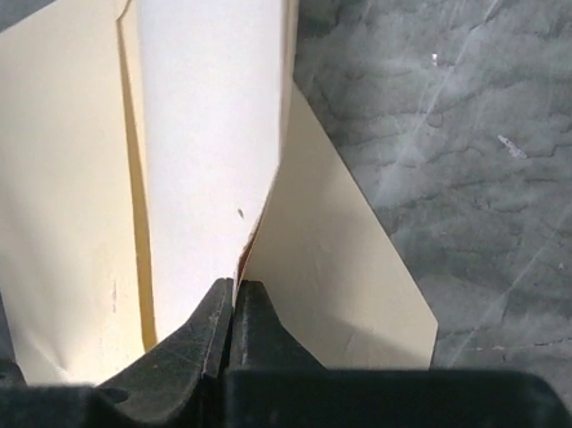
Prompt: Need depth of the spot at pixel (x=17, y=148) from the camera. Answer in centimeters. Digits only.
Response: 19.8

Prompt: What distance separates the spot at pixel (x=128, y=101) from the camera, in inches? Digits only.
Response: 6.6

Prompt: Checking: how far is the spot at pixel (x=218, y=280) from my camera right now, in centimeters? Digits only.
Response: 14.1

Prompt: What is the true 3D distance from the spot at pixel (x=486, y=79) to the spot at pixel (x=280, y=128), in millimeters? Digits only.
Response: 47

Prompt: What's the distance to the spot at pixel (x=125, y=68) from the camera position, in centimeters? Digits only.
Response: 16.5

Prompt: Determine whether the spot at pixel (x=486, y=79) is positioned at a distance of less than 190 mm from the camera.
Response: yes

